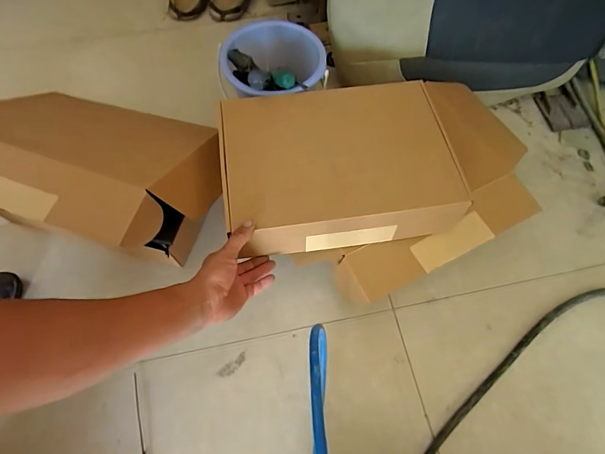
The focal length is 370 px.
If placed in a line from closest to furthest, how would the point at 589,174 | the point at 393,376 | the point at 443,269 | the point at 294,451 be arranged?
the point at 294,451
the point at 393,376
the point at 443,269
the point at 589,174

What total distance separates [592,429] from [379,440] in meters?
0.33

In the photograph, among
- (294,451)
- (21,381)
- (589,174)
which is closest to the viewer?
(21,381)

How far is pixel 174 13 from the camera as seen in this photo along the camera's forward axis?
0.97 meters

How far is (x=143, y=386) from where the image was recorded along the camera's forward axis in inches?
23.40

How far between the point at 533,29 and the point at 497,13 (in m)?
0.07

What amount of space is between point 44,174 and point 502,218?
2.283 ft

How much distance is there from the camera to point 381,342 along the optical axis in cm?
63.4

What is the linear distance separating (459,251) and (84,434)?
0.65m

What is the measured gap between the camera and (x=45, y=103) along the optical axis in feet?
2.25

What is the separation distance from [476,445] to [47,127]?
895 mm

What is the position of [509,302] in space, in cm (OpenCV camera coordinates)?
(36.8, 13.5, 66.2)

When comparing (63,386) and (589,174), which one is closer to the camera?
(63,386)

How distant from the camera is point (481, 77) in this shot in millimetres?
774

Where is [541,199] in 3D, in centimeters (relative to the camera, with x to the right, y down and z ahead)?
(48.8, -5.6, 75.9)

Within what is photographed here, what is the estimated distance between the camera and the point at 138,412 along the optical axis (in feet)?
1.90

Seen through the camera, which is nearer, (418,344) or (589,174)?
(418,344)

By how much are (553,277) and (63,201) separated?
81.5 centimetres

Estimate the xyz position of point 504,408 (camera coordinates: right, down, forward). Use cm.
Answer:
(32.1, 28.8, 59.2)

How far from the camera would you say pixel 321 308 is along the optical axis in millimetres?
645

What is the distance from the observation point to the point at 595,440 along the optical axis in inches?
22.14

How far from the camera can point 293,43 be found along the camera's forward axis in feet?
2.37
